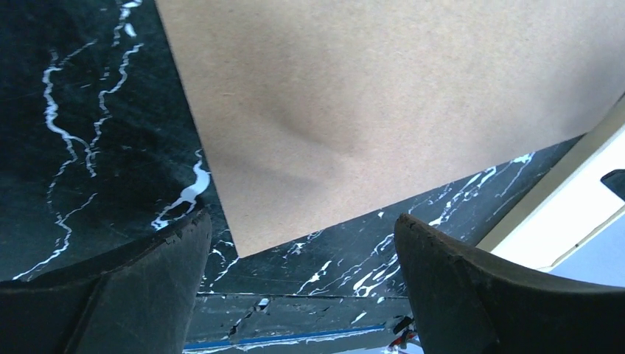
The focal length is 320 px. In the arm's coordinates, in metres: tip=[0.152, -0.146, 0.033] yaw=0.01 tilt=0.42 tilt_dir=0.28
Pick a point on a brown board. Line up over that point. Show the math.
Brown board: pixel (363, 99)
Where the gripper would land: (285, 188)
Gap right in the image ~ 0.038 m
Gap up in the image ~ 0.043 m
Image right, in the arm's axes = (cos(yaw), sin(yaw)) = (cos(0.01), sin(0.01)) = (1.000, 0.010)
Image up, in the arm's axes = (-sin(yaw), cos(yaw)) = (-0.010, 1.000)
Move = gap right * image right + gap up * image up = 0.038 * (1.000, 0.010) + 0.043 * (-0.010, 1.000) = (0.038, 0.043) m
New position = tip + move = (0.152, -0.146) + (0.038, 0.043) = (0.190, -0.103) m
Distance to move = sqrt(0.038**2 + 0.043**2) = 0.057 m
Lined up before the move (within 0.02 m)? 0.057 >= 0.02, so no
